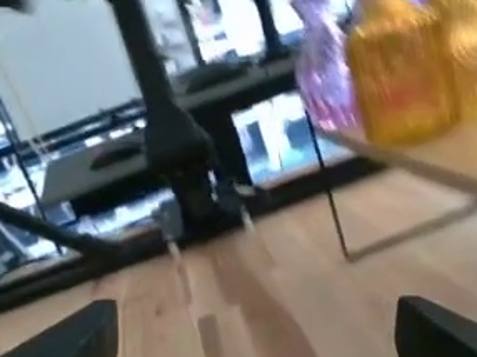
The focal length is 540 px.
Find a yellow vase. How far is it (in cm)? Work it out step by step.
Location: (396, 59)
Edge pixels: (353, 76), (444, 57)
Apparent size = √((444 - 353)² + (76 - 57)²) = 93 px
Real size ≈ 5.6 cm
Distance = focal length · real size / apparent size = 540 · 5.6 / 93 = 32.5 cm
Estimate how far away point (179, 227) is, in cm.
76.9
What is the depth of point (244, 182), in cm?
118.9
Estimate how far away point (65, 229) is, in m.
0.749
